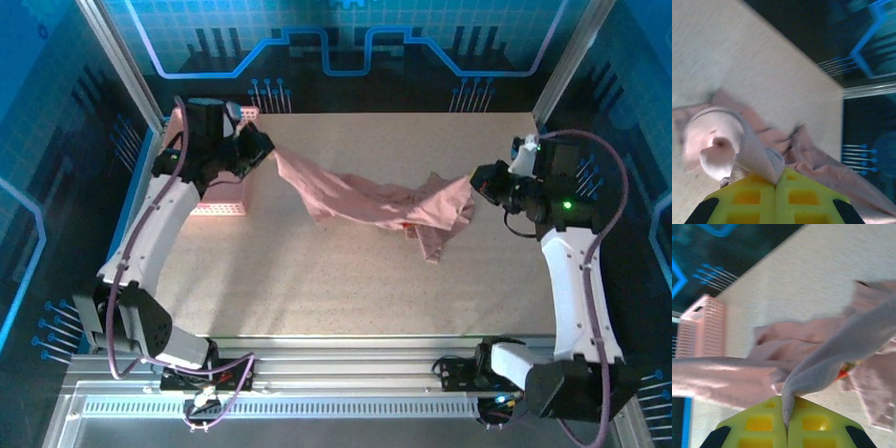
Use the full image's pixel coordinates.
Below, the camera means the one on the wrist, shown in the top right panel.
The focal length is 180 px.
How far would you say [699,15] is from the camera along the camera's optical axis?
1.177 ft

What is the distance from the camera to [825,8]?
1.485 feet

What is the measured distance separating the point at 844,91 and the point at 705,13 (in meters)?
0.710

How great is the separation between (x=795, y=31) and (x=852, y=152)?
0.577m

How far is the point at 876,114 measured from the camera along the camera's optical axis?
0.808 m

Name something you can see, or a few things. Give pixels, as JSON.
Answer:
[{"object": "t-shirt", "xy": [749, 144]}]

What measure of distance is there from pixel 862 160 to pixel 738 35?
0.696 meters

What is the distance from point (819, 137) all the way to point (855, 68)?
0.983 ft

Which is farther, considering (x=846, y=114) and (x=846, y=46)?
(x=846, y=114)

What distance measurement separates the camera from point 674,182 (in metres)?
0.298

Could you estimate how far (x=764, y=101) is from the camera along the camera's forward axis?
0.483 metres

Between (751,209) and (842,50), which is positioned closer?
(751,209)

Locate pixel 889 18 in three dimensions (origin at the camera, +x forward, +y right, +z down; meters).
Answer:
(0.471, 0.267, -0.235)

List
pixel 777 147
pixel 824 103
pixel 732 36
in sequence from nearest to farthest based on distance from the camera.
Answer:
pixel 732 36 → pixel 777 147 → pixel 824 103

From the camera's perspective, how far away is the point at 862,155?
0.799 m

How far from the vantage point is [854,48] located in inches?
23.53

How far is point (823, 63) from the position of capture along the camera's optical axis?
69.8 cm

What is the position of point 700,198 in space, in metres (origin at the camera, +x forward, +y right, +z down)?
(0.331, -0.157, 0.165)
